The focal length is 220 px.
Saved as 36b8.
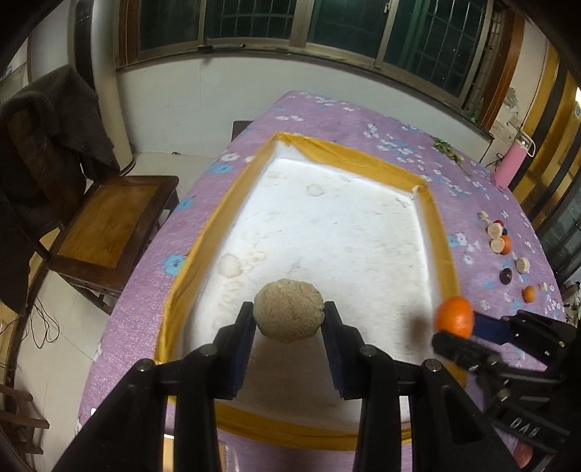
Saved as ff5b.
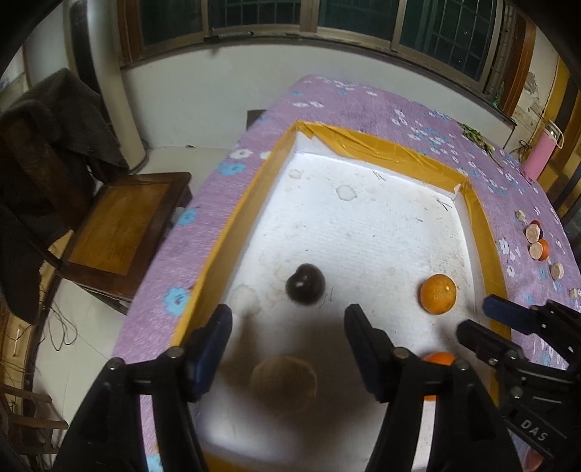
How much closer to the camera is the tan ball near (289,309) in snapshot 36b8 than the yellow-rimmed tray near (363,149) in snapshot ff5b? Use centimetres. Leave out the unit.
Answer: 12.7
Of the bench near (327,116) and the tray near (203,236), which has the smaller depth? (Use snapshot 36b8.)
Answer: tray
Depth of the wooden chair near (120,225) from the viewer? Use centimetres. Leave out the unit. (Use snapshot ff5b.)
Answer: 51.2
